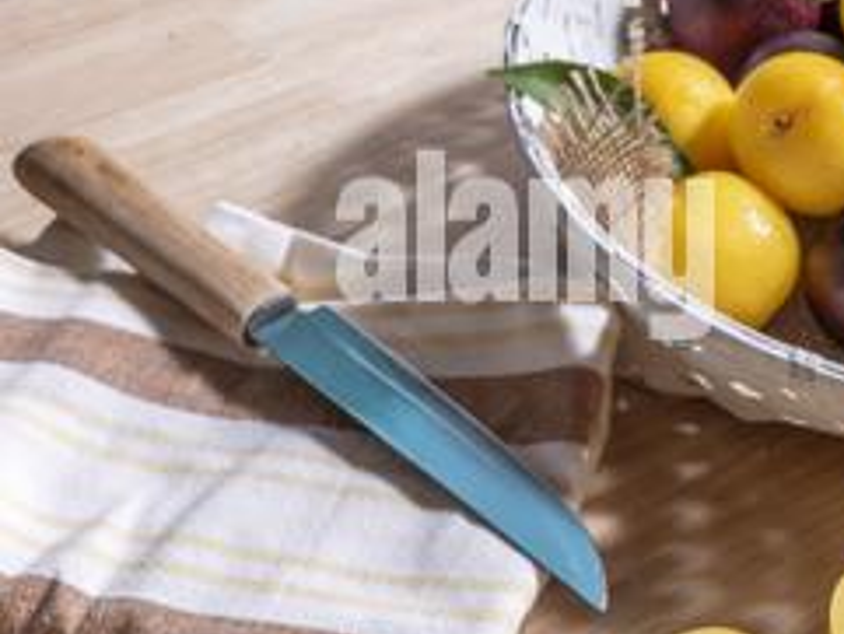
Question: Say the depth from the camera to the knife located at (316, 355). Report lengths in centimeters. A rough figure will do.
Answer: Approximately 67 cm.

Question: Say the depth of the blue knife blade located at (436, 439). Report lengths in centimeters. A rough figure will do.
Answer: Approximately 65 cm.

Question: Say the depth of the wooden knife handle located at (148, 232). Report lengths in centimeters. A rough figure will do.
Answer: Approximately 70 cm.

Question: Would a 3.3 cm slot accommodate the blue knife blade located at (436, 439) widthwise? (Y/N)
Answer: Y

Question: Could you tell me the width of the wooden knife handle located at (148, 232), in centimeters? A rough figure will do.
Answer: Looks like 2 cm.

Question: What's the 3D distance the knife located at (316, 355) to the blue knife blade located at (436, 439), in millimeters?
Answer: Best guess: 40 mm.

